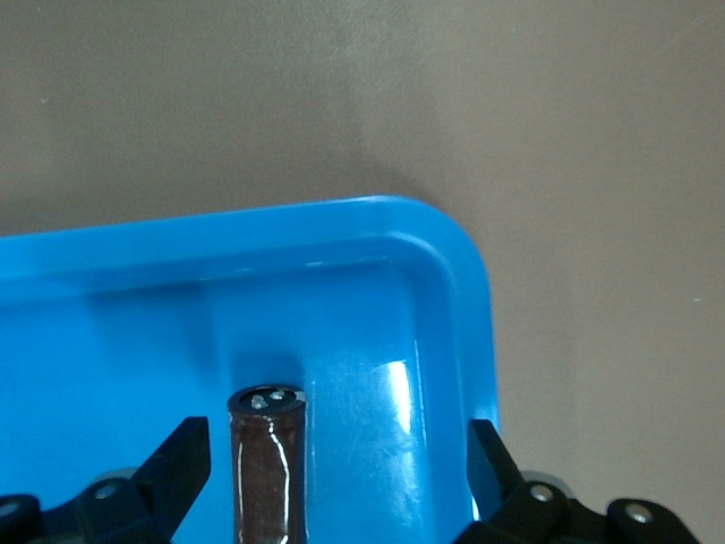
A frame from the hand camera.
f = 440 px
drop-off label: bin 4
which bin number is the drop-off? Bin 4
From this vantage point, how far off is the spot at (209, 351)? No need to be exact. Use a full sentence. The spot at (209, 351) has a depth from the camera of 7 inches.
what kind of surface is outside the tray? A plain, smooth grey-beige surface.
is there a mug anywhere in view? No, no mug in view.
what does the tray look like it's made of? Glossy plastic
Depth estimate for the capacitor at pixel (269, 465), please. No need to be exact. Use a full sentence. The capacitor at pixel (269, 465) has a depth from the camera of 6 inches.
